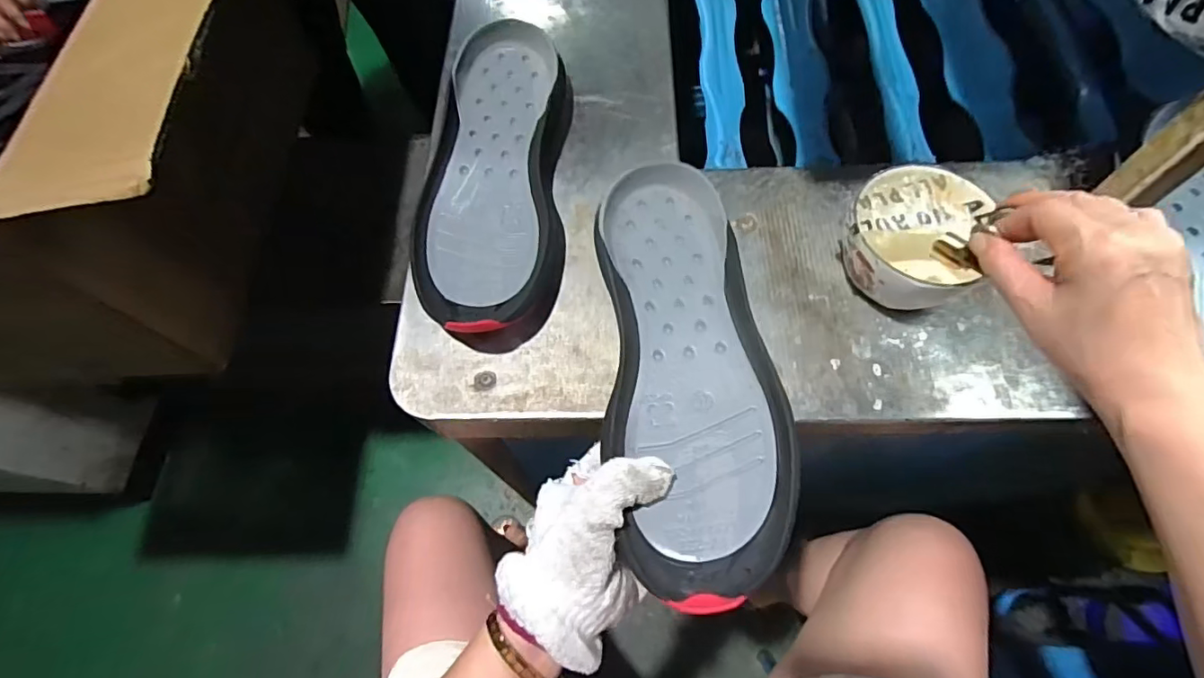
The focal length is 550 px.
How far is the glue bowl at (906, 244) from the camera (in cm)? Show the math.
Edges: (851, 207), (995, 207)
Physical span ≈ 11.2 cm
Span in the image = 995 - 851 = 144 px
Distance from the camera = focal length · physical span / span in the image = 550 · 11.2 / 144 = 42.8 cm
